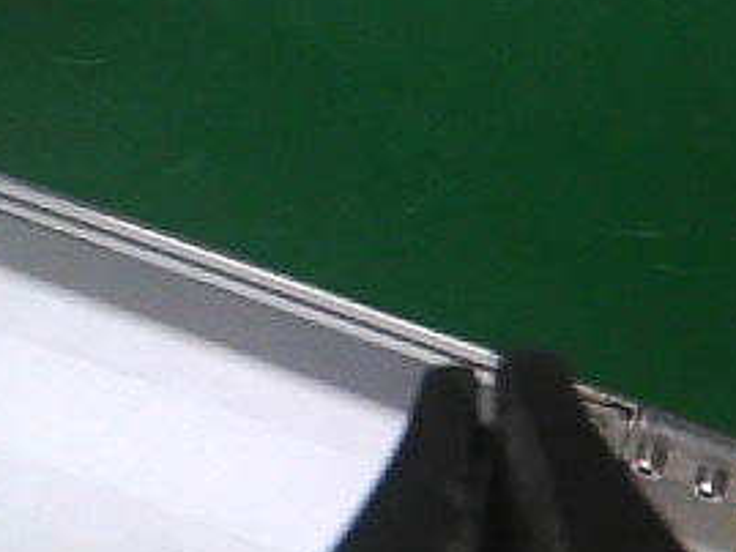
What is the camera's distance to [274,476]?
38.2cm

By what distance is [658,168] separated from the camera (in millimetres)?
334

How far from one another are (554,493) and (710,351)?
23.4 cm

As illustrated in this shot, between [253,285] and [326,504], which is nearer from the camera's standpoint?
[253,285]

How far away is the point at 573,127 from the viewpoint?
1.116 feet

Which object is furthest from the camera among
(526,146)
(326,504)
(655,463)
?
(326,504)

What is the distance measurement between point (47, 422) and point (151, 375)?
0.098 ft

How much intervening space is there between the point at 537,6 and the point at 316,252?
91 mm

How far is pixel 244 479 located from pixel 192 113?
103 mm

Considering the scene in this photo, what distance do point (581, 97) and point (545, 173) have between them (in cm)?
2.4

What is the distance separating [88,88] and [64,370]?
88 mm

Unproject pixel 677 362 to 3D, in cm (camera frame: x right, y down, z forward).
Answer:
(7.2, 2.0, 31.4)

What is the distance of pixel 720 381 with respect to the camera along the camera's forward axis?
0.312 m

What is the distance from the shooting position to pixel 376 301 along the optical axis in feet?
1.066

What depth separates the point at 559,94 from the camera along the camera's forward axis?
1.128 feet

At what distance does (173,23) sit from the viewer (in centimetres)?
35.9

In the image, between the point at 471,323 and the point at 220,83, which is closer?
the point at 471,323

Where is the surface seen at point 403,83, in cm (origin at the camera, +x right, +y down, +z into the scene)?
(0.9, -5.0, 34.8)

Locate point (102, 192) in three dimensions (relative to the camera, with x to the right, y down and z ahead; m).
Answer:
(-0.065, -0.021, 0.340)

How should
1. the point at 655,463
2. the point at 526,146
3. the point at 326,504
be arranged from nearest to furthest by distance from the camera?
the point at 655,463 < the point at 526,146 < the point at 326,504

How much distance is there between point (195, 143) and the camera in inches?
13.57

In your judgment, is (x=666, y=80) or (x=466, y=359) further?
(x=666, y=80)

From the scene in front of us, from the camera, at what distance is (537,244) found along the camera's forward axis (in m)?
0.328
